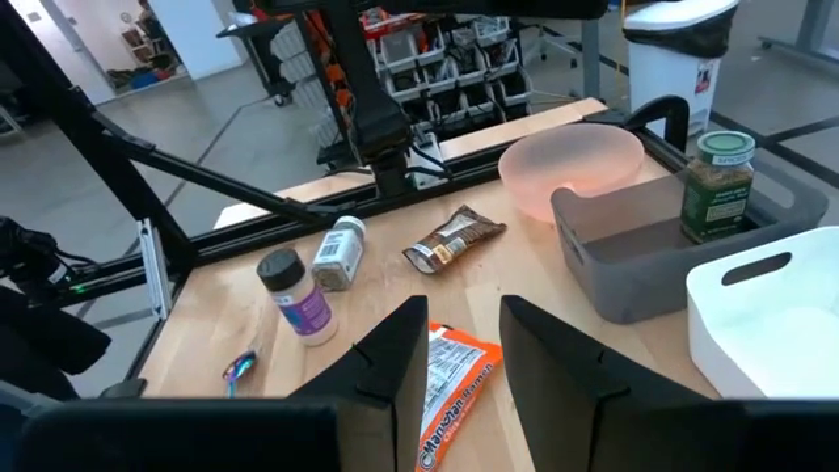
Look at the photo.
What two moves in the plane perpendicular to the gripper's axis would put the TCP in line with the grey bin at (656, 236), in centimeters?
right: 24.7 cm, down: 10.5 cm
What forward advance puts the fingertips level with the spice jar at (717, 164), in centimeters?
28.9 cm
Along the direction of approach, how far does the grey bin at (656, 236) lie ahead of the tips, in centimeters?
34.1 cm
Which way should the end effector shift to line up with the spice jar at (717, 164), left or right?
right
